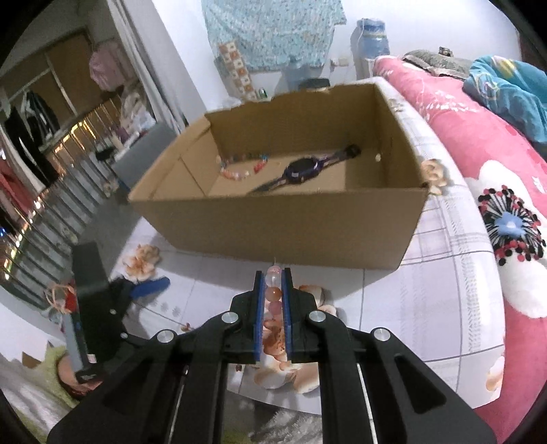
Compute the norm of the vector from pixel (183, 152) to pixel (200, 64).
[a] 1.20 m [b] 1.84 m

b

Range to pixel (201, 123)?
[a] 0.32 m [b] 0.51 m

a

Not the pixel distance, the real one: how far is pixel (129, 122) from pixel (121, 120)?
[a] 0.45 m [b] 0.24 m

b

